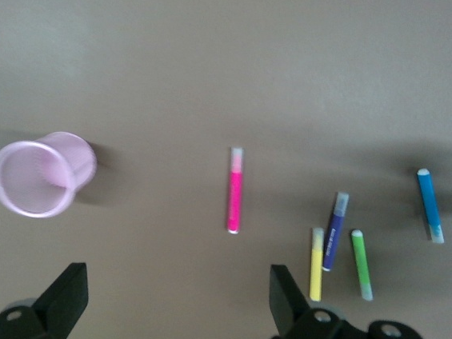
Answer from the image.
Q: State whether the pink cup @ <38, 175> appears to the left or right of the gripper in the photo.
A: left
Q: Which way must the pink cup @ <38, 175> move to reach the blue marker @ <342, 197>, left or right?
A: right
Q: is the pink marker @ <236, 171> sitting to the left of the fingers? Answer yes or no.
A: no
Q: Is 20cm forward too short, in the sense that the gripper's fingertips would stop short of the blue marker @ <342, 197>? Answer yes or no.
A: yes
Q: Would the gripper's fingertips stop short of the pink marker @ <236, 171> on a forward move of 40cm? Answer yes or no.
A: no
